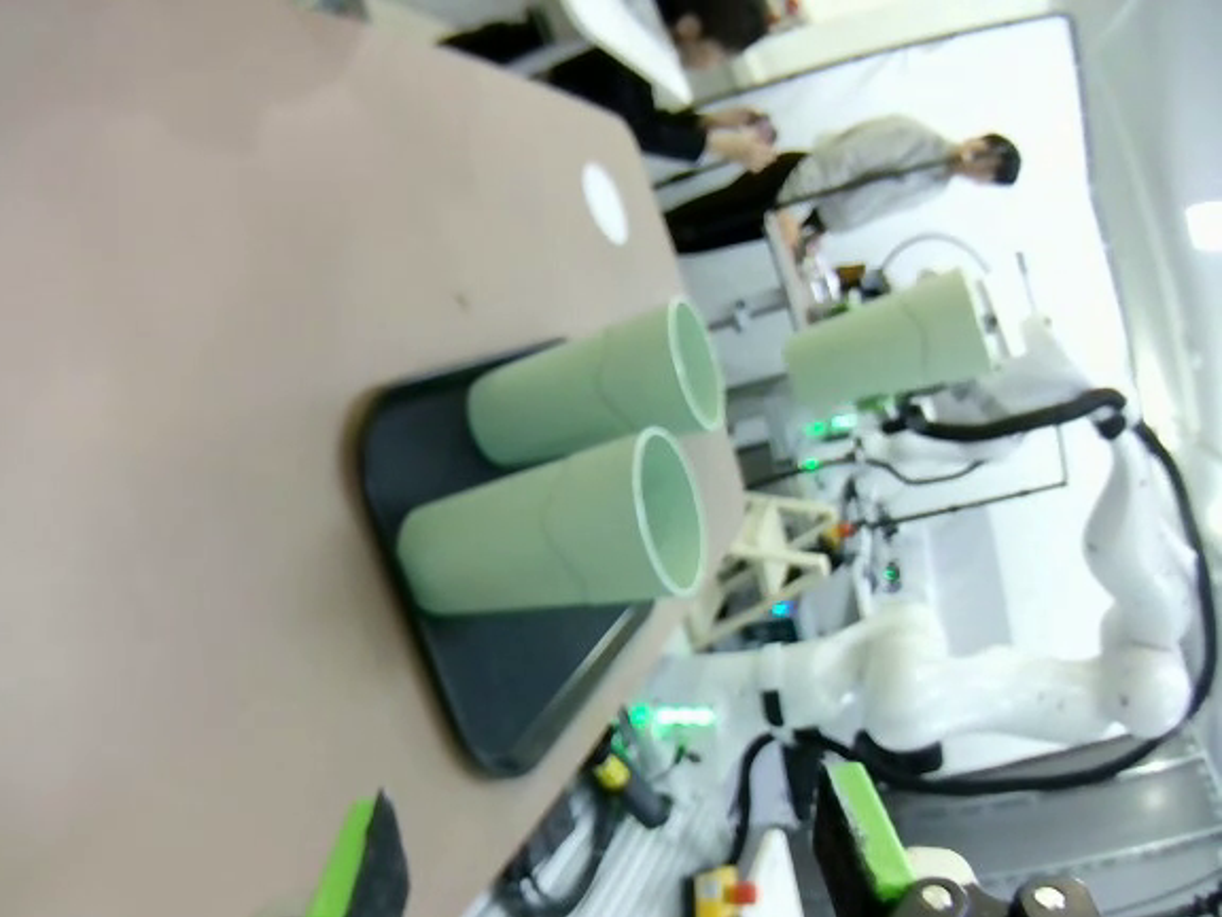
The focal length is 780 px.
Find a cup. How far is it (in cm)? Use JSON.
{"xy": [616, 381], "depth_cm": 46.4}
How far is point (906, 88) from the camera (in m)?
2.322
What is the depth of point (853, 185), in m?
2.139
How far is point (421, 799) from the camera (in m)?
0.420
